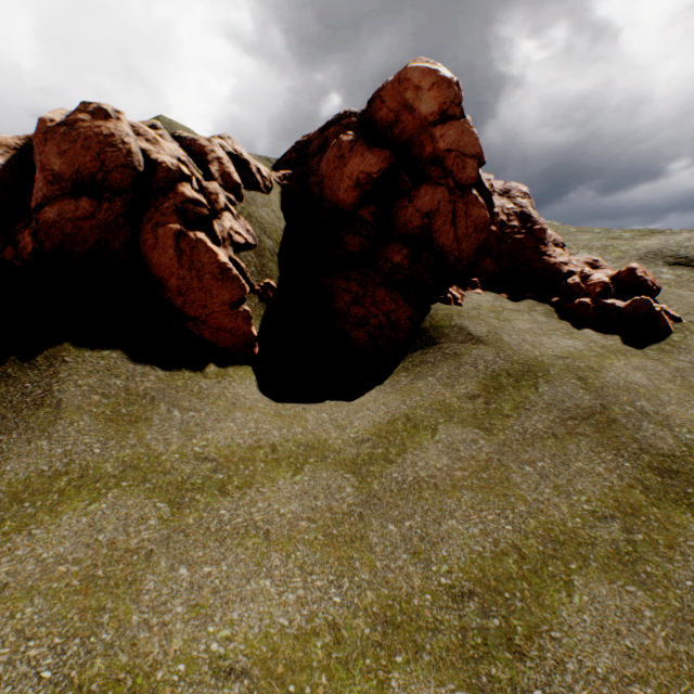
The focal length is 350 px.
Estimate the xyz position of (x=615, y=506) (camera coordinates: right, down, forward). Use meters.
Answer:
(4.68, 2.79, 6.05)

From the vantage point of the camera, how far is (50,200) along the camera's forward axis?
25.6 feet

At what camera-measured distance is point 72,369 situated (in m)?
7.01

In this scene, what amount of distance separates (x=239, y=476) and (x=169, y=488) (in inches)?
42.5

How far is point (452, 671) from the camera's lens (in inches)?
164

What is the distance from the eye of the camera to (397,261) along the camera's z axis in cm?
1256

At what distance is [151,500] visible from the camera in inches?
211

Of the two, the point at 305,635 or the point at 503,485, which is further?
the point at 503,485

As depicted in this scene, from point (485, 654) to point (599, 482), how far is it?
3.85 meters

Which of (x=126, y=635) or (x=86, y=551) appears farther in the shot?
(x=86, y=551)

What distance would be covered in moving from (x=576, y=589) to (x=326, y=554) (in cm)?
362

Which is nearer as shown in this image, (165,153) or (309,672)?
(309,672)

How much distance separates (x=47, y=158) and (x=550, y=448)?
1259 cm

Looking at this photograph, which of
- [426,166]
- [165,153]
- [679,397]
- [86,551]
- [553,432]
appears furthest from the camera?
[426,166]

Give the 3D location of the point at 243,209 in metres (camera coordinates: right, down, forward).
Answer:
(-3.45, -4.57, 11.56)

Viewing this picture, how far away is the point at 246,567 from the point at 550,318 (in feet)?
38.8

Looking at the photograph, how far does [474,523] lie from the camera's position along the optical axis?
5750 millimetres

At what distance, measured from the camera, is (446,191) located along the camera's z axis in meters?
12.6

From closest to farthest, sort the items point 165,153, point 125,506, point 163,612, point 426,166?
point 163,612
point 125,506
point 165,153
point 426,166

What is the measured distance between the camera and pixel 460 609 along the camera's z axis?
4.74m

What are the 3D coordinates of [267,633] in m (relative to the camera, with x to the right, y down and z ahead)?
(-0.95, 3.43, 4.14)

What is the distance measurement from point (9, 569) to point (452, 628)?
5659 mm

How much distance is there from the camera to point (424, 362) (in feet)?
33.0
